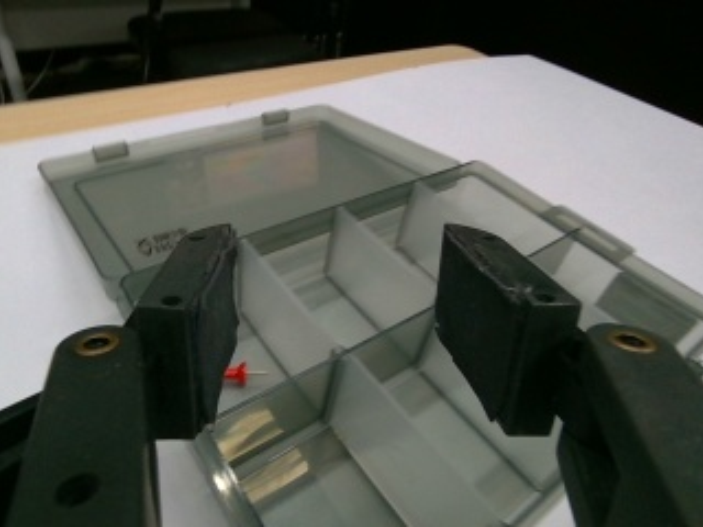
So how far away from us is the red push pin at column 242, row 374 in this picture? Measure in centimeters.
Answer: ~18.3 cm
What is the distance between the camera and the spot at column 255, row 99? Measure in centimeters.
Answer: ~38.5 cm
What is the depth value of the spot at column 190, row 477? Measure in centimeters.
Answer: ~15.1 cm
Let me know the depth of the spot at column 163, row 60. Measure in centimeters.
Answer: ~98.5 cm
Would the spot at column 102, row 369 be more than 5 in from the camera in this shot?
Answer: no
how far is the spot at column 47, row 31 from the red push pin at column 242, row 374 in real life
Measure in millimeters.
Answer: ~1524 mm
